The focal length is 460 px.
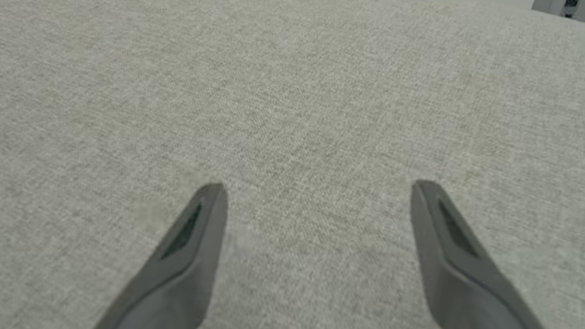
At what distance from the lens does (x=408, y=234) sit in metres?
0.12

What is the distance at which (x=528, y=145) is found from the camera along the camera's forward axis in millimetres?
152

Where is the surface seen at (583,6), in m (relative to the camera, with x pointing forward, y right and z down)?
(0.504, 0.336, -0.182)

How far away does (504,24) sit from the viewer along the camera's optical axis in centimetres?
22.8

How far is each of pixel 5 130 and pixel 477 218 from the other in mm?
155

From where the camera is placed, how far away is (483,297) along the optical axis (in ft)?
0.24

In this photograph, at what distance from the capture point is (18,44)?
7.92 inches

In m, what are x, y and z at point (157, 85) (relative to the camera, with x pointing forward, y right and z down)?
(0.176, -0.052, -0.030)

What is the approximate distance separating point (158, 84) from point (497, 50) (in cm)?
15.1

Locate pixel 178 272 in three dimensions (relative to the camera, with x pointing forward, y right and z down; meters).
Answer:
(0.079, -0.020, 0.018)

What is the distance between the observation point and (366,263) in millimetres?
117

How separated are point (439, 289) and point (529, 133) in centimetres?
9.9

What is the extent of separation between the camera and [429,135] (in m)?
0.15

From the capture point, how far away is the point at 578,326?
105 mm

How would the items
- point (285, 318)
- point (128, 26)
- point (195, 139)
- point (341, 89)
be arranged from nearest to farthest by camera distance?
point (285, 318)
point (195, 139)
point (341, 89)
point (128, 26)

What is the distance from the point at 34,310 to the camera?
4.33 inches

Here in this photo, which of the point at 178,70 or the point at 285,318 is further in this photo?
the point at 178,70

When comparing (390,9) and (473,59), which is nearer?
(473,59)

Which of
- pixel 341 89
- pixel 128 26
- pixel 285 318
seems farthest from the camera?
pixel 128 26

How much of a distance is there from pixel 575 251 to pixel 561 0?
1.641 feet

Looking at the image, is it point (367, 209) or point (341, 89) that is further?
point (341, 89)

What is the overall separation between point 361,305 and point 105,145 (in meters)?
0.10

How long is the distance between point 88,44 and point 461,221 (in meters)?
0.18
